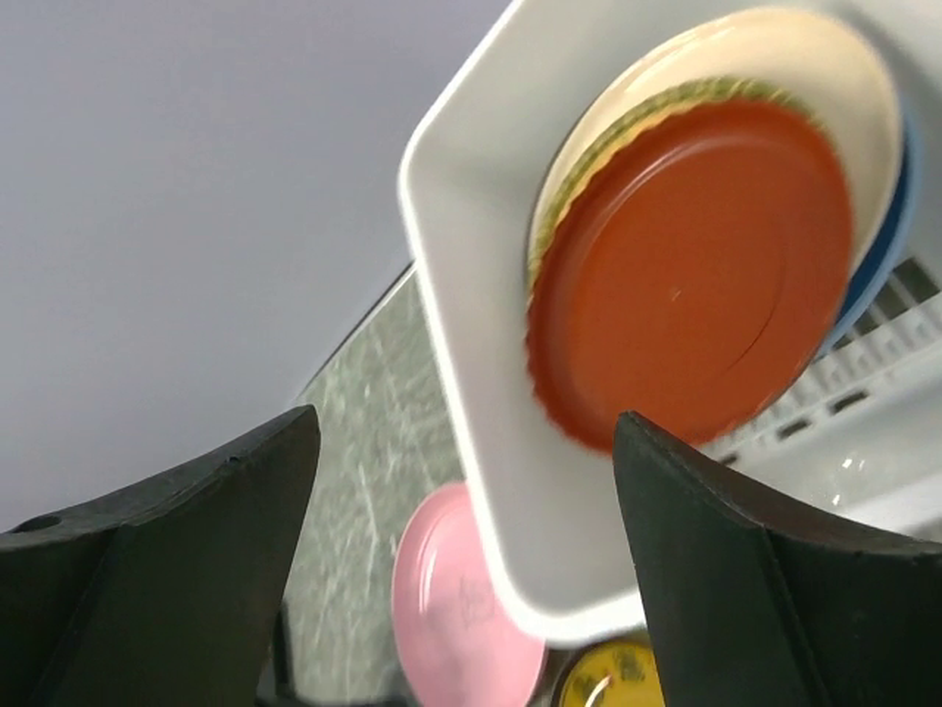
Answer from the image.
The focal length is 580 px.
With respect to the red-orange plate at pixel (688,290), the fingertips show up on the left side of the frame.
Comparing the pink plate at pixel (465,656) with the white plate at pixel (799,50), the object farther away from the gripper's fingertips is the pink plate.
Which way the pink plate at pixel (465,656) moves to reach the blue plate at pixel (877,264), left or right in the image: right.
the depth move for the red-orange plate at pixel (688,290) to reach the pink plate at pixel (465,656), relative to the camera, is farther
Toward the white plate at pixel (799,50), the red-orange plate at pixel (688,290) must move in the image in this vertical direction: up.
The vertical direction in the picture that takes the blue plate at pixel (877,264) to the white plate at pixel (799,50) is up.
